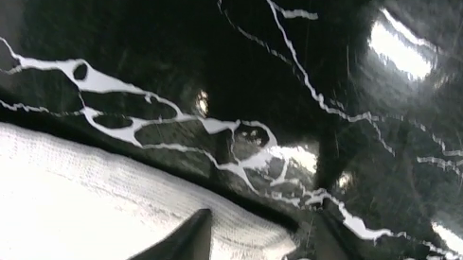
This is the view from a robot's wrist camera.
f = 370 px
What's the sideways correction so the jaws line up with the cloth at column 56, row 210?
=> Left by 90 mm
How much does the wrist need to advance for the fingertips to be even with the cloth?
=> 10 mm
